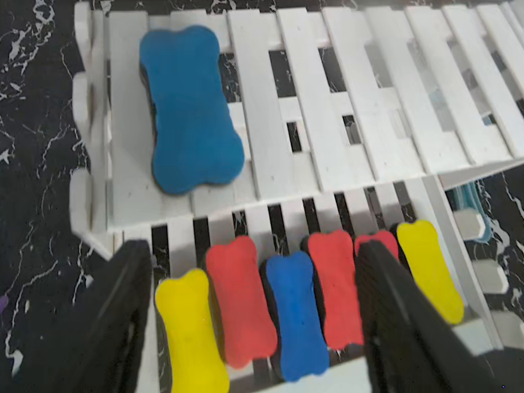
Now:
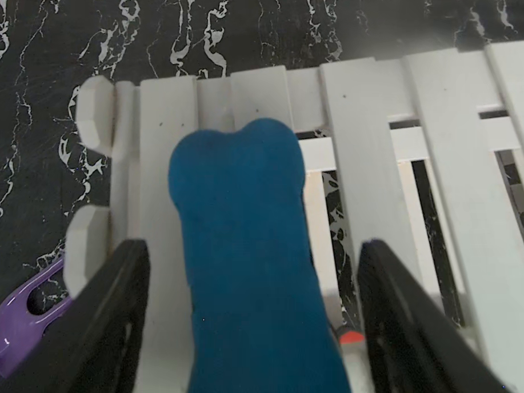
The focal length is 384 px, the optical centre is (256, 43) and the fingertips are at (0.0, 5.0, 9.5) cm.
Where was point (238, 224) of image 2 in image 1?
[180, 73]
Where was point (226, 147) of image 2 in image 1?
[174, 37]
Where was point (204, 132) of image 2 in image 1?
[159, 30]
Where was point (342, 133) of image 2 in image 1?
[240, 53]
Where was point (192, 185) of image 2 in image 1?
[153, 55]
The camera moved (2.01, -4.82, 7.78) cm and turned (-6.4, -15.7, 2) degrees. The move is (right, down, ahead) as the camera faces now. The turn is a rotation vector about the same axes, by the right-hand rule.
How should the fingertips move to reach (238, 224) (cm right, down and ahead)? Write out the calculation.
In image 1: (180, 73)
Lens distortion: small
Corrected for the turn = (180, 73) rotated by (6.4, 15.7, -2) degrees = (287, 30)
Shift in y = 30 - 224 = -194 px
Pixels from centre = 30 - 43 = -13 px
Depth = (focal length · move down - pixels from centre · move ahead) / shift = (384 · (-4.82) - (-13) · 7.78) / (-194) = (-1850.88 - (-101.14)) / (-194) = -1749.74 / (-194) = 9.0 cm
Right of the camera ≈ -0.4 cm
Down from the camera ≈ 4.0 cm
Offset = (right, down, depth) - fingertips = (-0.4, 4.0, 9.0) - (0.0, 5.0, 9.5) = (-0.4, -1.0, -0.5) cm
Between the fingers? maybe
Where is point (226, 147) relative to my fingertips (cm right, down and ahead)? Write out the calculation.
In image 1: (174, 37)
Lens distortion: small
Corrected for the turn = (174, 37) rotated by (6.4, 15.7, -2) degrees = (279, -5)
Shift in y = -5 - 147 = -152 px
Pixels from centre = -5 - 43 = -48 px
Depth = (focal length · move down - pixels from centre · move ahead) / shift = (384 · (-4.82) - (-48) · 7.78) / (-152) = (-1850.88 - (-373.44)) / (-152) = -1477.44 / (-152) = 9.7 cm
Right of the camera = (x - centre x) · depth / focal length = (226 - 256) · 9.7 / 384 = -0.8 cm
Down from the camera = (y - centre y) · depth / focal length = (147 - 43) · 9.7 / 384 = 2.6 cm
Offset = (right, down, depth) - fingertips = (-0.8, 2.6, 9.7) - (0.0, 5.0, 9.5) = (-0.8, -2.4, 0.2) cm
Between the fingers? no
